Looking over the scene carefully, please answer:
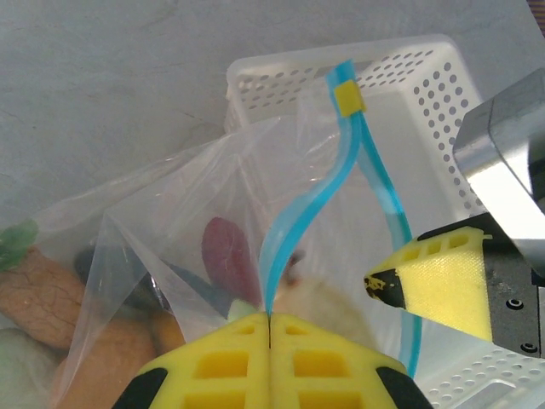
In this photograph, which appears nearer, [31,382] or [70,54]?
[31,382]

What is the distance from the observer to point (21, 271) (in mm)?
243

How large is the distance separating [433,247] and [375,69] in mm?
261

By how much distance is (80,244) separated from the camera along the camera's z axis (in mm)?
274

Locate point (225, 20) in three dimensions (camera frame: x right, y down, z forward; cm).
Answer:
(-4.7, -20.5, 36.9)

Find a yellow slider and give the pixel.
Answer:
(348, 98)

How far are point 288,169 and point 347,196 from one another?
0.076m

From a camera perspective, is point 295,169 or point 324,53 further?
point 295,169

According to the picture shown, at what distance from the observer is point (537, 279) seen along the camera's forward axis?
131 millimetres

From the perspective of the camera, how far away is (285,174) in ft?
1.063

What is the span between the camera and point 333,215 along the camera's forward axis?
0.349 metres

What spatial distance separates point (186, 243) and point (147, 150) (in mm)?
96

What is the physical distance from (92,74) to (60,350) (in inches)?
9.47

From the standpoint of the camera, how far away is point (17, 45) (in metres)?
0.300

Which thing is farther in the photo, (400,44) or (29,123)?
(400,44)

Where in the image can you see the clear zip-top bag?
(170,221)

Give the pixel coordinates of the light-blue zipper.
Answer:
(294,217)

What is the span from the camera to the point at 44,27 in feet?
1.019

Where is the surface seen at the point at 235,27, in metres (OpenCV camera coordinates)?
(-0.036, -0.198, 0.371)

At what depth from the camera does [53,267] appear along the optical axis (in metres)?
0.253
